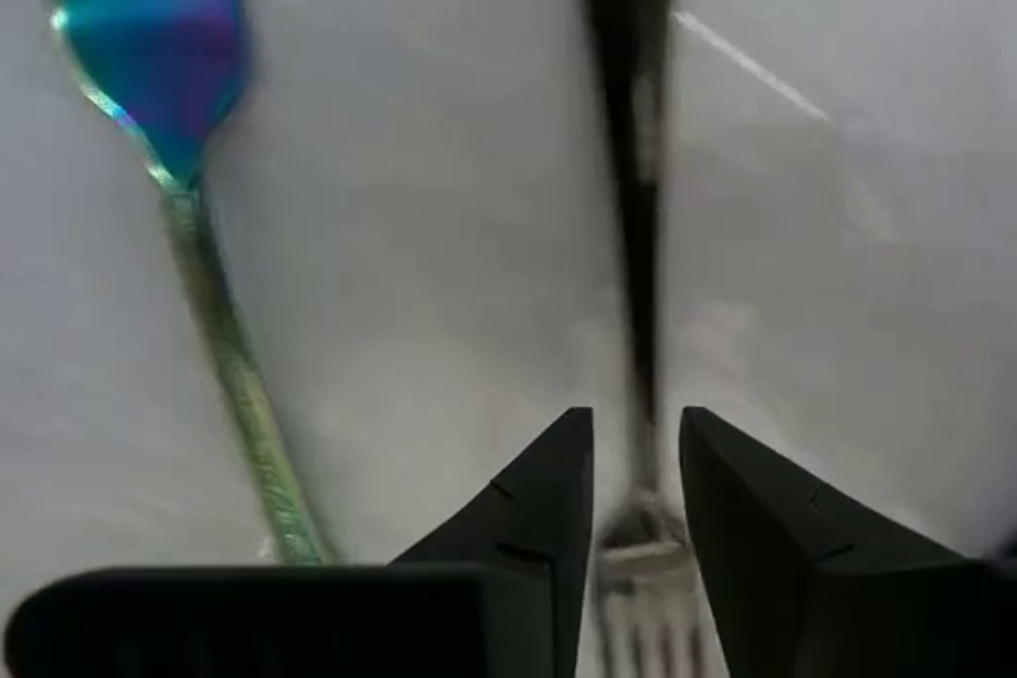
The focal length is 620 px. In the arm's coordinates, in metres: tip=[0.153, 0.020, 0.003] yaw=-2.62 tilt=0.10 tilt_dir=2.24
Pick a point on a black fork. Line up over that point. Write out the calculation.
Black fork: at (633, 245)
Where the gripper would land: (642, 385)
Error right in the image ~ -0.002 m
Error up in the image ~ 0.030 m
Image right, in the arm's axes = (cos(yaw), sin(yaw)) = (cos(-2.62), sin(-2.62)) = (-0.867, -0.498)
Image up, in the arm's axes = (-sin(yaw), cos(yaw)) = (0.498, -0.867)
Move = error right * image right + error up * image up = -0.002 * (-0.867, -0.498) + 0.030 * (0.498, -0.867) = (0.017, -0.025) m
Goal = tip + move = (0.153, 0.020) + (0.017, -0.025) = (0.170, -0.005) m
Length of the move = sqrt(0.017**2 + (-0.025)**2) = 0.030 m
Lined up already (within 0.02 m)? 0.030 >= 0.02, so no
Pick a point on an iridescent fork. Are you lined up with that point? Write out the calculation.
Iridescent fork: at (191, 225)
Where the gripper would land: (642, 385)
Error right in the image ~ -0.077 m
Error up in the image ~ 0.037 m
Image right, in the arm's axes = (cos(yaw), sin(yaw)) = (cos(-2.62), sin(-2.62)) = (-0.867, -0.498)
Image up, in the arm's axes = (-sin(yaw), cos(yaw)) = (0.498, -0.867)
Move = error right * image right + error up * image up = -0.077 * (-0.867, -0.498) + 0.037 * (0.498, -0.867) = (0.085, 0.006) m
Goal = tip + move = (0.153, 0.020) + (0.085, 0.006) = (0.238, 0.026) m
Length of the move = sqrt(0.085**2 + 0.006**2) = 0.085 m
Lined up (within 0.02 m)? 0.085 >= 0.02, so no
